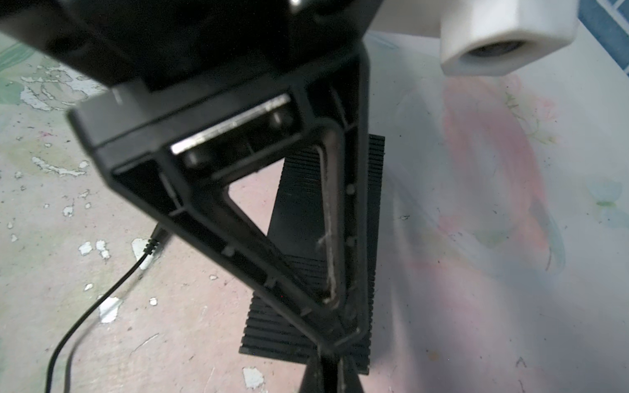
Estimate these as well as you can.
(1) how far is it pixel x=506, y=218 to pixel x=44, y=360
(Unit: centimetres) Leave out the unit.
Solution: 31
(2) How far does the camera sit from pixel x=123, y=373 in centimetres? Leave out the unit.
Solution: 16
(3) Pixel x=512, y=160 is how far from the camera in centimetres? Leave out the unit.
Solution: 23
